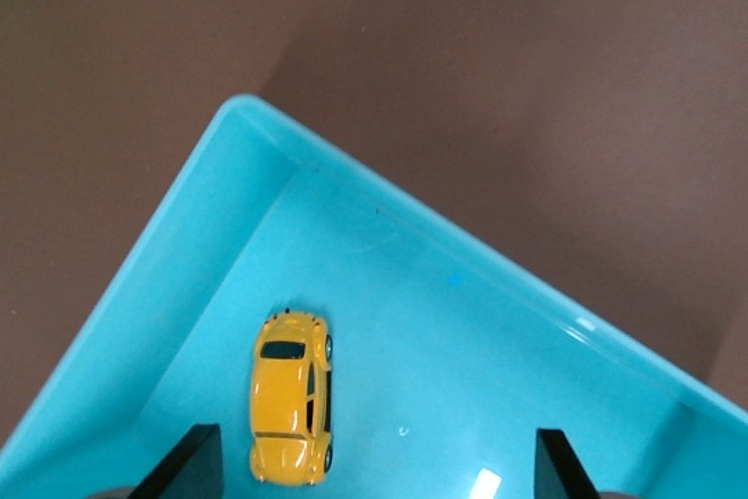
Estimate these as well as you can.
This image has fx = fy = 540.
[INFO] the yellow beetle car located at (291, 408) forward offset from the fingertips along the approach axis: 143mm
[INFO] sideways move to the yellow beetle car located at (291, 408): 62mm to the left
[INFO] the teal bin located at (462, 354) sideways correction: 40mm to the right
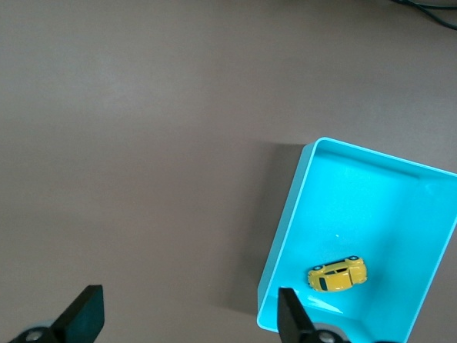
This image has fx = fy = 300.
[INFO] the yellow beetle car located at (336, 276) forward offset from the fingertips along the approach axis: 350mm
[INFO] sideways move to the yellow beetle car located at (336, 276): 236mm to the right
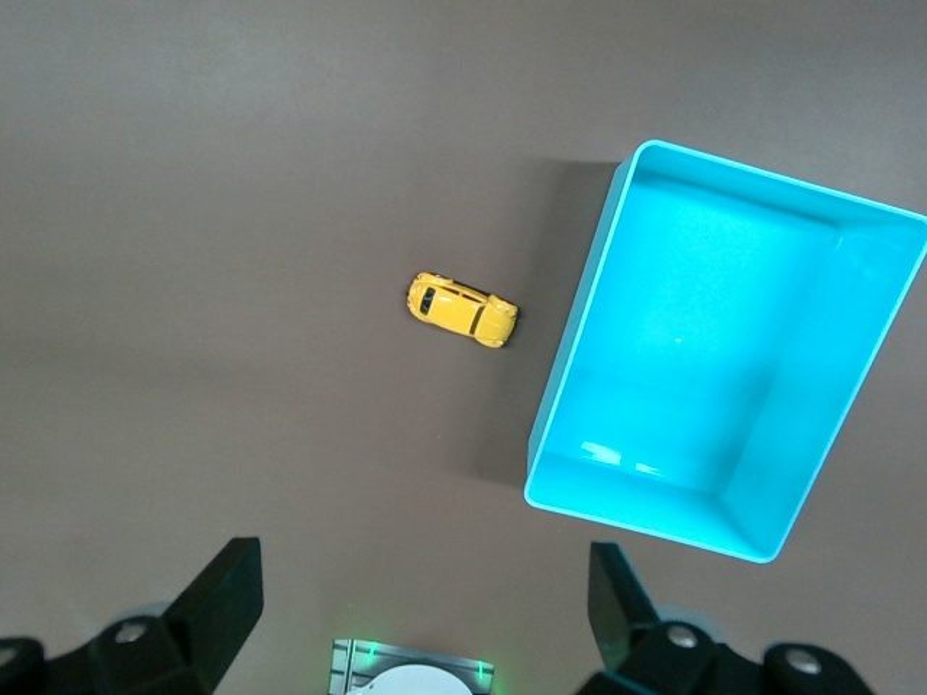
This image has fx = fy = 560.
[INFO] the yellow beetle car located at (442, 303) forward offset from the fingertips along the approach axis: 374mm
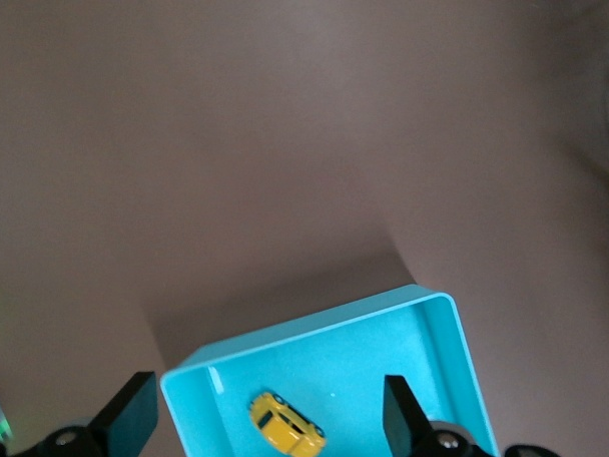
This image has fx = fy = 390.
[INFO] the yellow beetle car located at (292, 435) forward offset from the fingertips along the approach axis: 291mm
